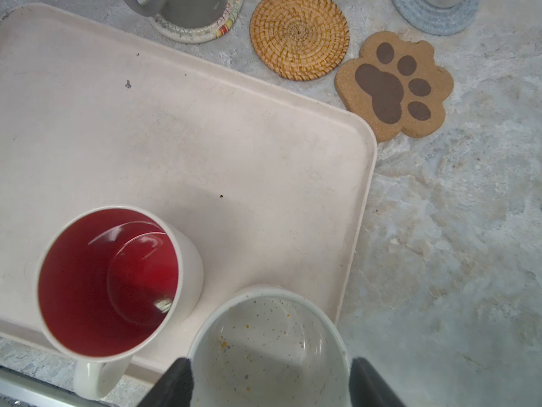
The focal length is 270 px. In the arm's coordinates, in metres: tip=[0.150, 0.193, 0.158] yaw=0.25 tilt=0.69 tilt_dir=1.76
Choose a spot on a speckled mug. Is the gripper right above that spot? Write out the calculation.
Speckled mug: at (264, 332)
Going straight down, the gripper lands at: (259, 321)
Gap right in the image ≈ 0.004 m
Gap up in the image ≈ -0.009 m
Image right, in the arm's axes = (cos(yaw), sin(yaw)) = (cos(0.25), sin(0.25)) = (0.969, 0.247)
Image up, in the arm's axes = (-sin(yaw), cos(yaw)) = (-0.247, 0.969)
Move = gap right × image right + gap up × image up = 0.004 × (0.969, 0.247) + (-0.009) × (-0.247, 0.969) = (0.006, -0.008) m
New position = tip + move = (0.150, 0.193) + (0.006, -0.008) = (0.156, 0.185) m
Length of the move = √(0.006² + (-0.008)²) = 0.010 m
Lined up (within 0.02 m)? 0.010 < 0.02, so yes
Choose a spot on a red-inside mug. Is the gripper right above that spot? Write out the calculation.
Red-inside mug: at (107, 278)
Going straight down, the gripper lands at: (259, 321)
Gap right in the image ≈ -0.126 m
Gap up in the image ≈ 0.034 m
Image right, in the arm's axes = (cos(yaw), sin(yaw)) = (cos(0.25), sin(0.25)) = (0.969, 0.247)
Image up, in the arm's axes = (-sin(yaw), cos(yaw)) = (-0.247, 0.969)
Move = gap right × image right + gap up × image up = -0.126 × (0.969, 0.247) + 0.034 × (-0.247, 0.969) = (-0.130, 0.002) m
New position = tip + move = (0.150, 0.193) + (-0.130, 0.002) = (0.020, 0.195) m
Length of the move = √((-0.130)² + 0.002²) = 0.130 m
Lined up (within 0.02 m)? 0.130 ≥ 0.02, so no
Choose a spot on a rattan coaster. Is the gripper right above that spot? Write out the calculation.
Rattan coaster: at (300, 32)
Going straight down, the gripper lands at: (259, 321)
Gap right in the image ≈ 0.043 m
Gap up in the image ≈ 0.274 m
Image right, in the arm's axes = (cos(yaw), sin(yaw)) = (cos(0.25), sin(0.25)) = (0.969, 0.247)
Image up, in the arm's axes = (-sin(yaw), cos(yaw)) = (-0.247, 0.969)
Move = gap right × image right + gap up × image up = 0.043 × (0.969, 0.247) + 0.274 × (-0.247, 0.969) = (-0.026, 0.276) m
New position = tip + move = (0.150, 0.193) + (-0.026, 0.276) = (0.124, 0.469) m
Length of the move = √((-0.026)² + 0.276²) = 0.277 m
Lined up (within 0.02 m)? 0.277 ≥ 0.02, so no
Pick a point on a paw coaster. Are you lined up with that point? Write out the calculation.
Paw coaster: at (395, 84)
Going straight down, the gripper lands at: (259, 321)
Gap right in the image ≈ 0.142 m
Gap up in the image ≈ 0.219 m
Image right, in the arm's axes = (cos(yaw), sin(yaw)) = (cos(0.25), sin(0.25)) = (0.969, 0.247)
Image up, in the arm's axes = (-sin(yaw), cos(yaw)) = (-0.247, 0.969)
Move = gap right × image right + gap up × image up = 0.142 × (0.969, 0.247) + 0.219 × (-0.247, 0.969) = (0.084, 0.247) m
New position = tip + move = (0.150, 0.193) + (0.084, 0.247) = (0.234, 0.440) m
Length of the move = √(0.084² + 0.247²) = 0.261 m
Lined up (within 0.02 m)? 0.261 ≥ 0.02, so no
